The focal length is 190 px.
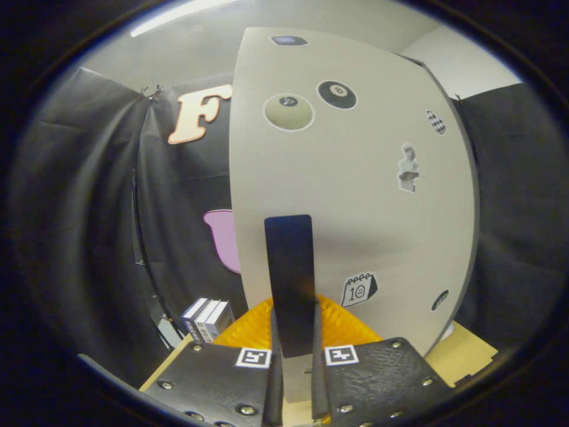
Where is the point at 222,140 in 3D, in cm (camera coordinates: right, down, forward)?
(-22.5, -29.9, 63.0)

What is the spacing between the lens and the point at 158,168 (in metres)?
0.659

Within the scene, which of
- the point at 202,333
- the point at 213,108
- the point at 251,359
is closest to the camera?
the point at 251,359

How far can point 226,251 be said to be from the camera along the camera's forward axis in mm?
662

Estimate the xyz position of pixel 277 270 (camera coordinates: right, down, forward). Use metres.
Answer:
(-0.005, 0.043, 0.122)

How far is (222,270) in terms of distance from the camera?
0.668 metres

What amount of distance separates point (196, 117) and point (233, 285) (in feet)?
2.495

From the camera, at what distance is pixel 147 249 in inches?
25.89

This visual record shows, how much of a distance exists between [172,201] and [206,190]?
16.2 cm

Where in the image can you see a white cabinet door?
(352, 196)

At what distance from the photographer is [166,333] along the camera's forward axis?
0.595 m

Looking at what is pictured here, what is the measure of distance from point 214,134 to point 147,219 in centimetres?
47.1

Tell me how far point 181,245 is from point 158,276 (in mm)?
205

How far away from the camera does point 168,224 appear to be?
2.206 ft

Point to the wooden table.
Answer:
[465,356]

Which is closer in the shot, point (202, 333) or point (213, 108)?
point (202, 333)

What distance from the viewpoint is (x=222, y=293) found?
674 mm

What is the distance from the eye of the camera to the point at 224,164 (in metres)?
0.639

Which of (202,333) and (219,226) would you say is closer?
(202,333)
